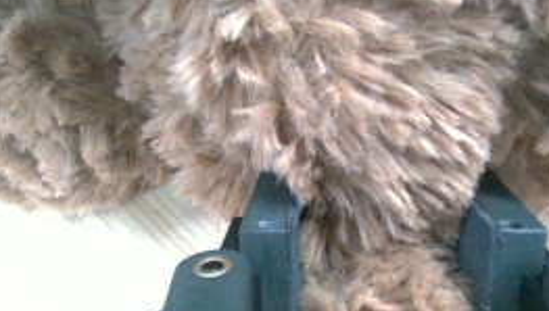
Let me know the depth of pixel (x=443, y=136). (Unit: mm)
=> Roughly 75 mm from the viewpoint.
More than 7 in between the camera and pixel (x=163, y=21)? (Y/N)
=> N.
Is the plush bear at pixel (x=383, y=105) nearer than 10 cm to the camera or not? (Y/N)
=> Y.
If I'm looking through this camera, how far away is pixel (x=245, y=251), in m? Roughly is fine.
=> 0.08 m or so.
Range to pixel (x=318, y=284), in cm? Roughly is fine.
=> It's about 8 cm away.
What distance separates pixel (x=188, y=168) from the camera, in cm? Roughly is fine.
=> Looks like 10 cm.
